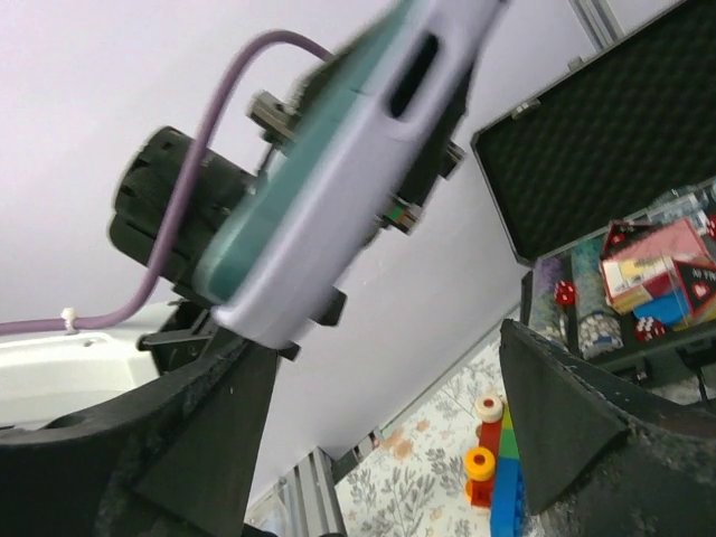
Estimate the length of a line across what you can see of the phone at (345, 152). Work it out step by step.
Physical span ≈ 1.9 cm
Edge pixels: (300, 123), (397, 186)
Span in the image = sqrt((397 - 300)^2 + (186 - 123)^2) = 116 px
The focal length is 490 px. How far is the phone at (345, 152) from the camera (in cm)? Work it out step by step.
Distance from the camera = focal length * physical span / span in the image = 490 * 1.9 / 116 = 8.0 cm
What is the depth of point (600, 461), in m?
0.079
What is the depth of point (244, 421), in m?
0.119
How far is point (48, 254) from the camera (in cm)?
59.0
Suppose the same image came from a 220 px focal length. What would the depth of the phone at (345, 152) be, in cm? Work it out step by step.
Distance from the camera = focal length * physical span / span in the image = 220 * 1.9 / 116 = 3.6 cm
